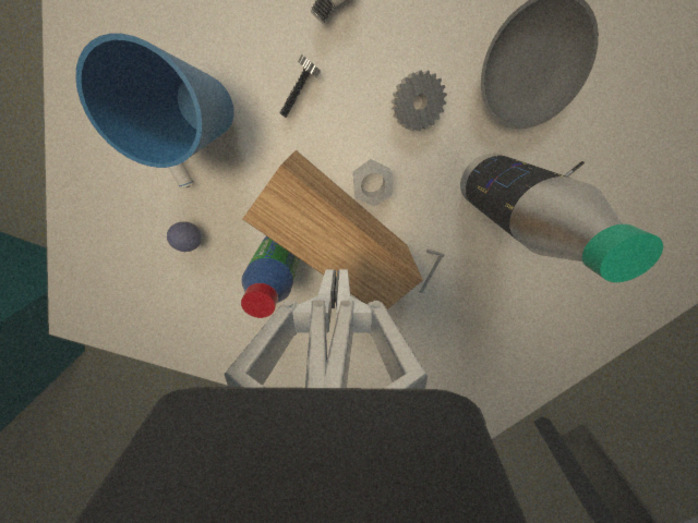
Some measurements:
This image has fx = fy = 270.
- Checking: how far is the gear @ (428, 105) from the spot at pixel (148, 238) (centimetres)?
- ~33.4 cm
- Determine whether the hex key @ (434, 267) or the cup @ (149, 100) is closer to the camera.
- the cup
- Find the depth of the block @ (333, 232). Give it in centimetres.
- ~23.3 cm
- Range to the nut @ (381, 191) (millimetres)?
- ~281 mm
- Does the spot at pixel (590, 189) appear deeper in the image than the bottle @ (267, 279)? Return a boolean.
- false
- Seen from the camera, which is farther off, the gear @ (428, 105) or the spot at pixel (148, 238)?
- the spot at pixel (148, 238)
